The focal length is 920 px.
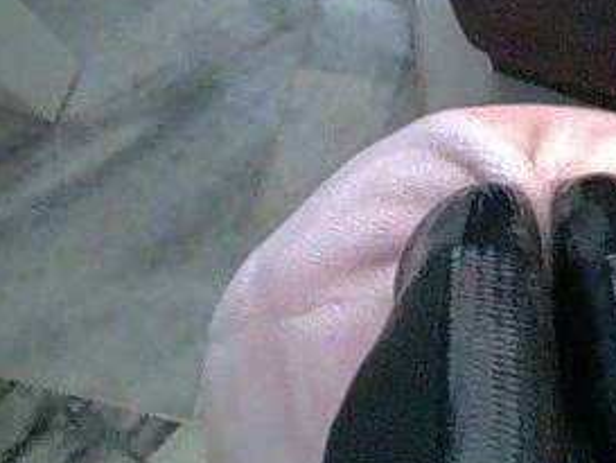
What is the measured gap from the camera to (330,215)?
0.421 feet

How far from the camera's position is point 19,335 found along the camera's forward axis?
2.439ft

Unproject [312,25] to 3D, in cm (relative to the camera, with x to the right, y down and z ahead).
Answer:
(0.5, -17.1, 76.9)

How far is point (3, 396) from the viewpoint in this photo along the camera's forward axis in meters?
0.737

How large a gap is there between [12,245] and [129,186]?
0.097 metres

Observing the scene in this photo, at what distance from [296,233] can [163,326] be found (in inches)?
24.26

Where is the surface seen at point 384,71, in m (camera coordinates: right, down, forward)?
(0.064, -0.133, 0.758)

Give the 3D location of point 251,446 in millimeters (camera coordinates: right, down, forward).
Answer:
(-7, 29, 128)

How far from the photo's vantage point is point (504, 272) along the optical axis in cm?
7.2

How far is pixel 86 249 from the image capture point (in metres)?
0.750

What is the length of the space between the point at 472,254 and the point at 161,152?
0.699m

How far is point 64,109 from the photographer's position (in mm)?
771

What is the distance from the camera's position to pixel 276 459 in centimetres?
12.4

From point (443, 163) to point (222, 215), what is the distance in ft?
2.076

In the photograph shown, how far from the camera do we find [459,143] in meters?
0.120

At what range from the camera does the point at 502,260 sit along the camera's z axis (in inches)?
2.89
